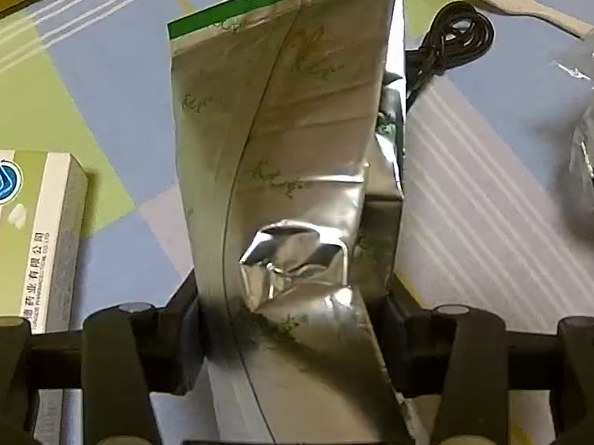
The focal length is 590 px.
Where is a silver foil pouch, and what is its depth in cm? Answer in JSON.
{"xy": [288, 78], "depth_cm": 13.2}
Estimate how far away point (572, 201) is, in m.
0.23
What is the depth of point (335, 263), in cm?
12.3
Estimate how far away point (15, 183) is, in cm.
20.1
